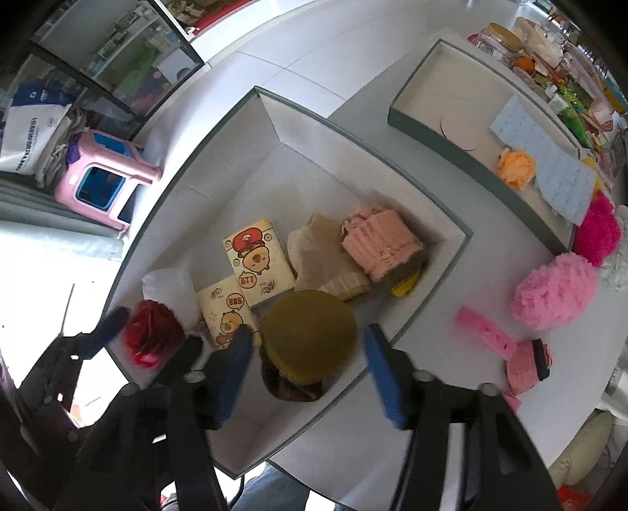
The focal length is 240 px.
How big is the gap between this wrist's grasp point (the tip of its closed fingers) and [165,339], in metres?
0.095

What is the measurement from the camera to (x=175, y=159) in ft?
3.001

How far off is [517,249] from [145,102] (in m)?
1.509

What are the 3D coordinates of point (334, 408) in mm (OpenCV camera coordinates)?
(28, 155, 238)

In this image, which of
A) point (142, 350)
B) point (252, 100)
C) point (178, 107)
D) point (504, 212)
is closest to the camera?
point (142, 350)

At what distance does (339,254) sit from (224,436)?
0.223m

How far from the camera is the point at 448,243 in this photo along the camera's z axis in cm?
16.6

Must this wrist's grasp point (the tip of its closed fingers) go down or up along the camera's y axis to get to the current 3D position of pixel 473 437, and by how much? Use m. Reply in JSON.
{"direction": "down", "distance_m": 0.019}

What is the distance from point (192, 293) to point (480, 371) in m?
0.340

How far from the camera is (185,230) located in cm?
24.0

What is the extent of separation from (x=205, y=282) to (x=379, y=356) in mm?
223

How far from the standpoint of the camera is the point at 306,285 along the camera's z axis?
218 mm

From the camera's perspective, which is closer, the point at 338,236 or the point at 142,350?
the point at 142,350

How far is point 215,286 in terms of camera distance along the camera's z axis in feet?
0.793

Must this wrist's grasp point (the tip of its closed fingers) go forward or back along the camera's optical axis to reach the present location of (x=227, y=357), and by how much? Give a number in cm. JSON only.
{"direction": "back", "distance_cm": 3.7}

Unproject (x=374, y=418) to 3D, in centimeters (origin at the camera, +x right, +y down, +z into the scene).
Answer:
(7.3, 16.9, 23.1)

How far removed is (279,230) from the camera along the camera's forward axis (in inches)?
10.11

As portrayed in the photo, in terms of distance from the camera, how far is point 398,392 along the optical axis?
0.073 metres

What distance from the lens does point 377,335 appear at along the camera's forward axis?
10.9cm

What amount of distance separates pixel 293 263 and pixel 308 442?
0.215 m

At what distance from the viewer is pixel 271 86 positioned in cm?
85.5

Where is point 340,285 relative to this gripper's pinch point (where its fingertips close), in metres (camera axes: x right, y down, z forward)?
(0.027, -0.022, 0.090)

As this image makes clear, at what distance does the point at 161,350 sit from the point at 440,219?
21.6 centimetres

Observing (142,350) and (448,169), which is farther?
(448,169)

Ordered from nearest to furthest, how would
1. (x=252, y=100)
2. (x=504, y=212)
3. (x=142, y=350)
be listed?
(x=142, y=350) → (x=252, y=100) → (x=504, y=212)

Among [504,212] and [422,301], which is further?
[504,212]

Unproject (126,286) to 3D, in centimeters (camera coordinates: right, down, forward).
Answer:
(-19.2, 1.8, 20.1)
